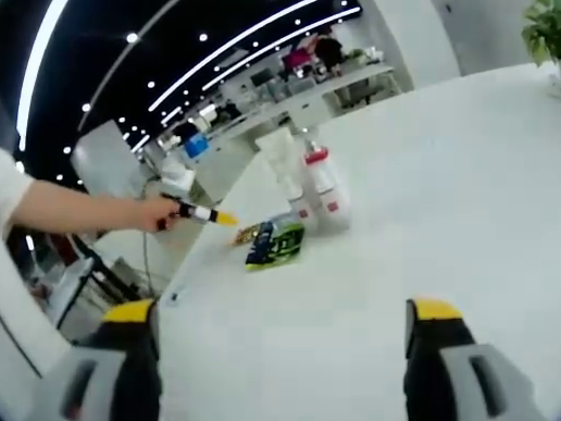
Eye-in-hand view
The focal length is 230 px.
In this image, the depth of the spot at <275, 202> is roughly 23 in.
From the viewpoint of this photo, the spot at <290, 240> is 16 in away.
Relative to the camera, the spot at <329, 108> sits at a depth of 86 in.
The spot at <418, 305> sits 4 in from the camera.
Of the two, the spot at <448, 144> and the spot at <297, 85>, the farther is the spot at <297, 85>.
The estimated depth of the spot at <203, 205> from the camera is 134 in.
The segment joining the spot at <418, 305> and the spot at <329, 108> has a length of 95 in.
